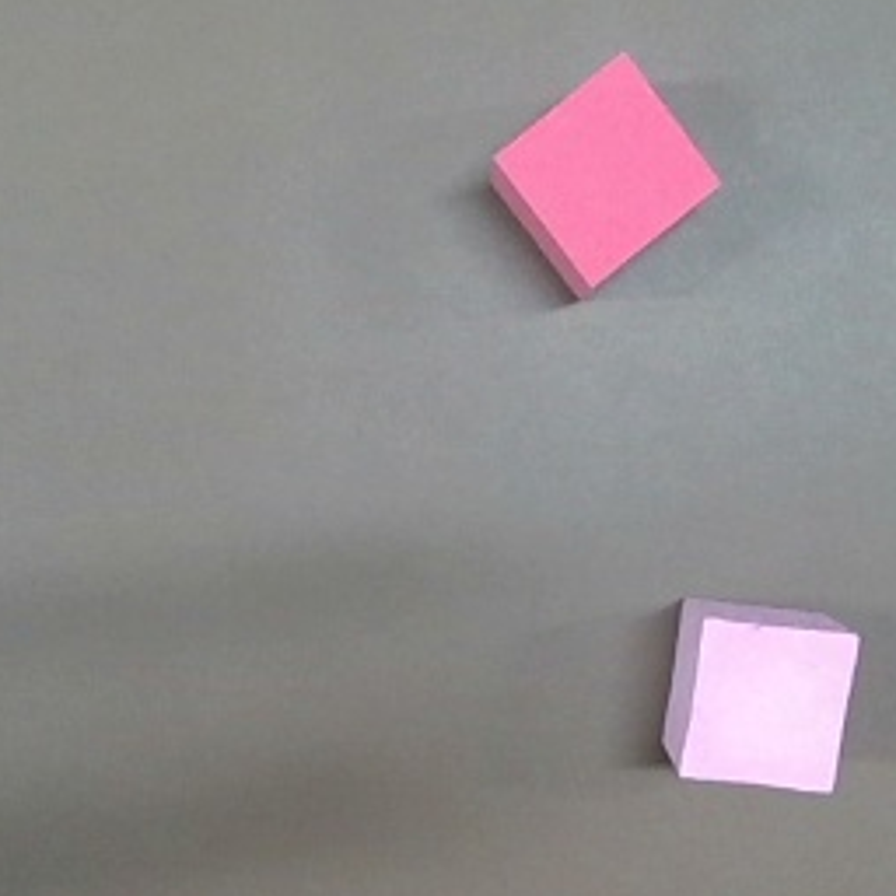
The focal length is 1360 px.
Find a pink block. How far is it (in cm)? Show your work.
Position in the image: (607, 169)
Endpoints: (533, 233), (673, 116)
Size in pixels = √((673 − 533)² + (233 − 116)²) = 182 px
True size ≈ 6.4 cm
Depth = focal length × true size ÷ size in pixels = 1360 × 6.4 ÷ 182 = 47.8 cm
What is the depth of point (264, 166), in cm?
54.5
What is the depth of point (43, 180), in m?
0.547
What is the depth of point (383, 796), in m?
0.582
